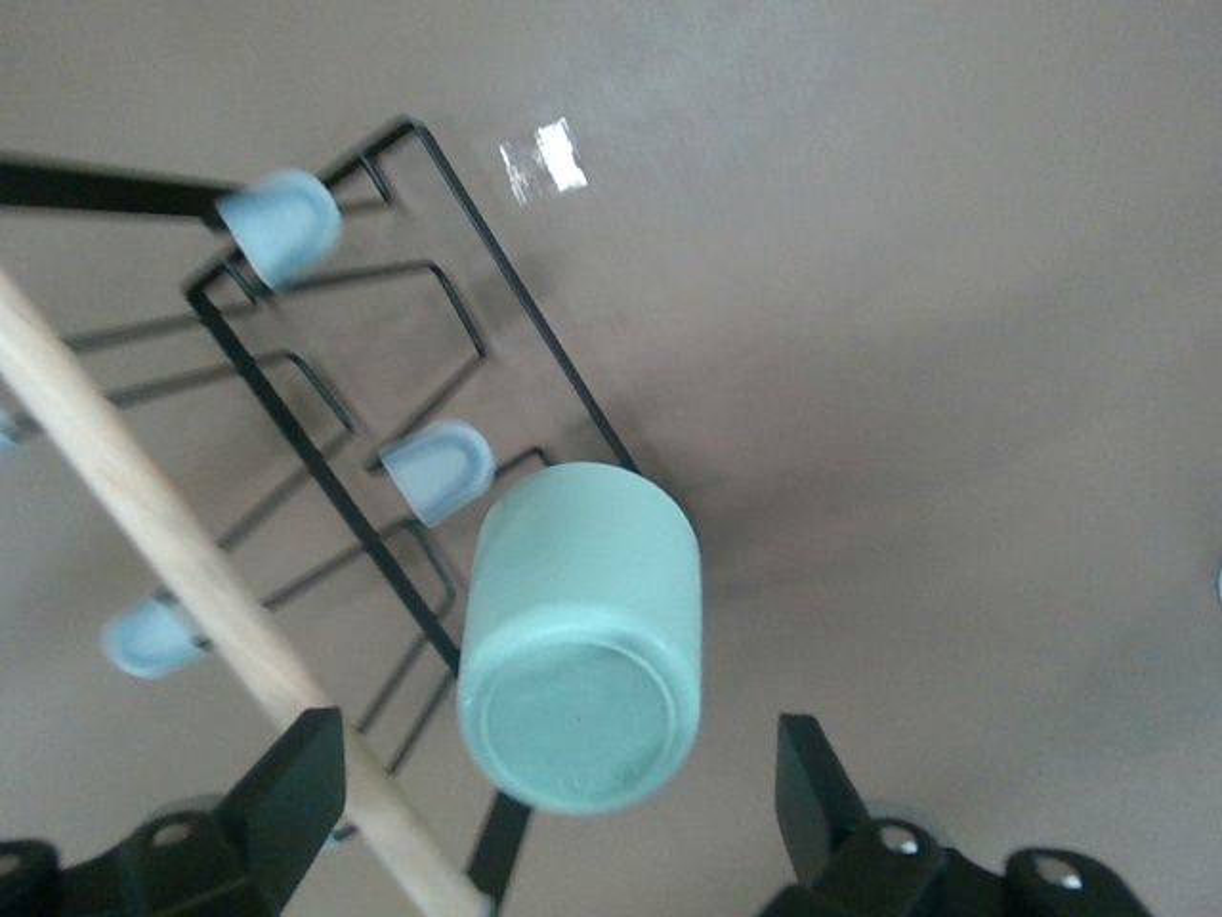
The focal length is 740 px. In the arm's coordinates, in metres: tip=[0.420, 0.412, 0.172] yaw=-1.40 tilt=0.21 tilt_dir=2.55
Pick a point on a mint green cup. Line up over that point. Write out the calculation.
Mint green cup: at (579, 677)
Spot straight below the gripper: (584, 679)
Error right in the picture ≈ -0.001 m
Error up in the picture ≈ 0.000 m
Picture right, in the arm's axes = (cos(yaw), sin(yaw)) = (cos(-1.40), sin(-1.40)) = (0.170, -0.985)
Picture up, in the arm's axes = (-sin(yaw), cos(yaw)) = (0.985, 0.170)
Move = error right × picture right + error up × picture up = -0.001 × (0.170, -0.985) + 0.000 × (0.985, 0.170) = (0.000, 0.001) m
New position = tip + move = (0.420, 0.412) + (0.000, 0.001) = (0.420, 0.413) m
Length of the move = √(0.000² + 0.001²) = 0.001 m
Lined up before moving (within 0.02 m)? 0.001 < 0.02, so yes
